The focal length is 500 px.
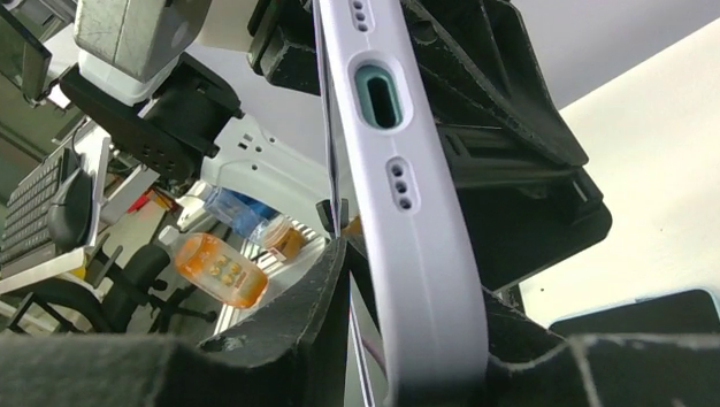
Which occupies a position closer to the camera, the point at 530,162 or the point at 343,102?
the point at 343,102

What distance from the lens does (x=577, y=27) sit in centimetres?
65.8

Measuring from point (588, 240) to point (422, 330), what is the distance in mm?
157

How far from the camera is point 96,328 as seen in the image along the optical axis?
2691mm

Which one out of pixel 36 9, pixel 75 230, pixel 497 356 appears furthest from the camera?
pixel 36 9

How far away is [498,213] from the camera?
208 millimetres

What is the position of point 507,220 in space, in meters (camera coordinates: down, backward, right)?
(0.007, -0.207, 0.063)

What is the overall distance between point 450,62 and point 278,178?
0.30 m

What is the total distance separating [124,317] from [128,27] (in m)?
2.96

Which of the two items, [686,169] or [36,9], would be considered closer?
[686,169]

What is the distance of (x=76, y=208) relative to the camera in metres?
0.60

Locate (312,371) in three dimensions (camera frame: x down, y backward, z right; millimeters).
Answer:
(25, -74, -7)

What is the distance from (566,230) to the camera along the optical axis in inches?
7.96

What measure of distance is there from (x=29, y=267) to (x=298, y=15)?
2.338 ft

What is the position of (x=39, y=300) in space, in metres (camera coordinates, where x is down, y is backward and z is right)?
(0.500, -2.677, -1.646)

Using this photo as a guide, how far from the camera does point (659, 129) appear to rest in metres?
0.54

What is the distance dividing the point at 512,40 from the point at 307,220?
306 millimetres

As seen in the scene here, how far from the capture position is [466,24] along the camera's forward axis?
0.20 m

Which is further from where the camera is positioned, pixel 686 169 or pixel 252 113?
pixel 252 113

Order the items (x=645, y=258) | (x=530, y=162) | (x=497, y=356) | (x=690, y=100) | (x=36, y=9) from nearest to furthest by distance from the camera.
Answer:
1. (x=497, y=356)
2. (x=530, y=162)
3. (x=645, y=258)
4. (x=690, y=100)
5. (x=36, y=9)

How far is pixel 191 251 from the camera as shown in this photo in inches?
33.94

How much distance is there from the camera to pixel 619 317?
0.43m

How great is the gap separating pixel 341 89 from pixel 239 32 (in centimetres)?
12.8
